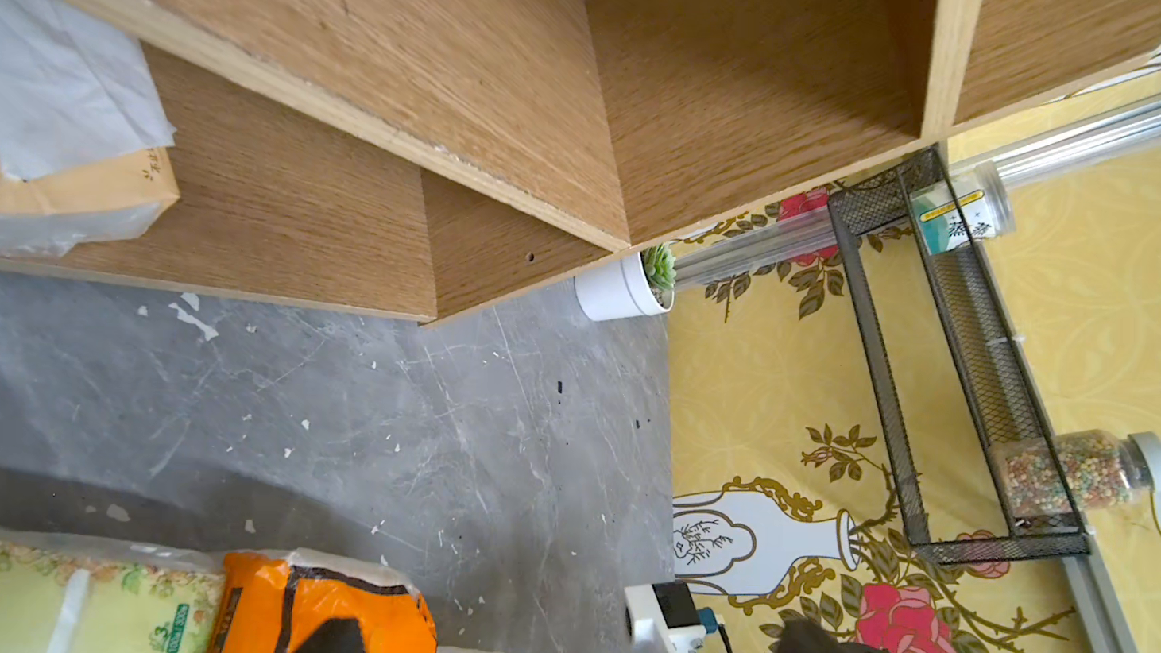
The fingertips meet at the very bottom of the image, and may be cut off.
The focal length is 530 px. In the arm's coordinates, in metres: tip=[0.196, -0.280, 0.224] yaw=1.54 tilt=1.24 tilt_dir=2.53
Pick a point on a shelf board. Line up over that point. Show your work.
Shelf board: pixel (390, 6)
Going straight down, the gripper lands at: (136, 636)
Gap right in the image ≈ -0.028 m (as if seen from straight overhead; perspective puts the point's pixel right of the landing spot)
Gap up in the image ≈ 0.168 m
Image right, in the arm's axes = (cos(yaw), sin(yaw)) = (cos(1.54), sin(1.54)) = (0.031, 1.000)
Image up, in the arm's axes = (-sin(yaw), cos(yaw)) = (-1.000, 0.031)
Move = gap right × image right + gap up × image up = -0.028 × (0.031, 1.000) + 0.168 × (-1.000, 0.031) = (-0.169, -0.023) m
Goal = tip + move = (0.196, -0.280) + (-0.169, -0.023) = (0.027, -0.303) m
Distance to move = √((-0.169)² + (-0.023)²) = 0.171 m
Lined up before the move (within 0.02 m)? 0.171 ≥ 0.02, so no
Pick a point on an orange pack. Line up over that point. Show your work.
Orange pack: pixel (289, 592)
Going straight down, the gripper lands at: (136, 636)
Gap right in the image ≈ 0.040 m
Gap up in the image ≈ 0.013 m
Image right, in the arm's axes = (cos(yaw), sin(yaw)) = (cos(1.54), sin(1.54)) = (0.031, 1.000)
Image up, in the arm's axes = (-sin(yaw), cos(yaw)) = (-1.000, 0.031)
Move = gap right × image right + gap up × image up = 0.040 × (0.031, 1.000) + 0.013 × (-1.000, 0.031) = (-0.012, 0.040) m
Goal = tip + move = (0.196, -0.280) + (-0.012, 0.040) = (0.184, -0.240) m
Distance to move = √((-0.012)² + 0.040²) = 0.042 m
Lined up before the move (within 0.02 m)? 0.042 ≥ 0.02, so no
